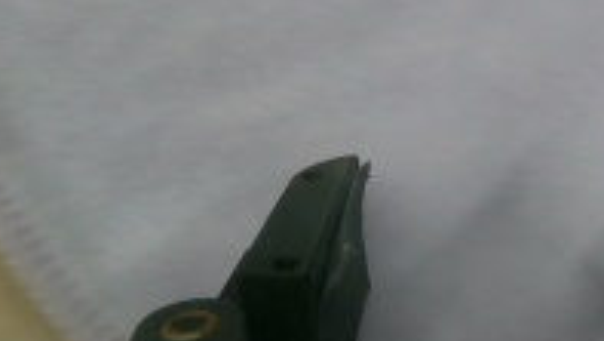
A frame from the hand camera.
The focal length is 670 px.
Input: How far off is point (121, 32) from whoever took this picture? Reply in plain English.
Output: I'd say 0.136 meters.
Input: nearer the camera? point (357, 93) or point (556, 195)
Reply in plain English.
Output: The closer one is point (556, 195).
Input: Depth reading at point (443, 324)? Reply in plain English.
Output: Depth: 0.102 meters.
